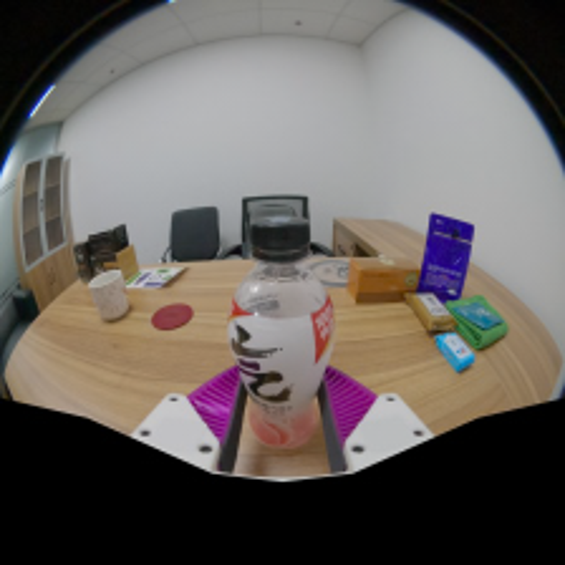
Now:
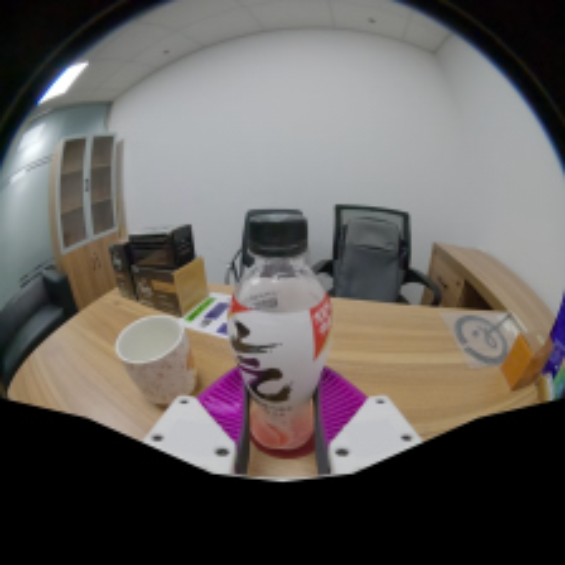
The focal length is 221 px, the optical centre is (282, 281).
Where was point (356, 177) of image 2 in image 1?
[265, 172]
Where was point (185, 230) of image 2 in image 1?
[122, 228]
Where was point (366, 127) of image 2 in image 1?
[274, 126]
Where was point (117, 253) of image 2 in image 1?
[79, 250]
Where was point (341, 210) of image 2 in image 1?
[247, 202]
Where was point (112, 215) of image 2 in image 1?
[61, 231]
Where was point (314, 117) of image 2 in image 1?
[228, 123]
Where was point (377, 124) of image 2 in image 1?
[284, 123]
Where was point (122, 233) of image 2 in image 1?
[70, 246]
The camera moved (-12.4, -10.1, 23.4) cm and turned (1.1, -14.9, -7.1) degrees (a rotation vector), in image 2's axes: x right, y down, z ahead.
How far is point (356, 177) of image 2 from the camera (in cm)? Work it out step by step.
Match in image 1: (265, 172)
Lens distortion: too large to triangulate
Depth ≈ 131.3 cm
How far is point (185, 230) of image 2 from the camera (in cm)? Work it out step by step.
Match in image 1: (122, 228)
Lens distortion: too large to triangulate
Depth ≈ 38.5 cm
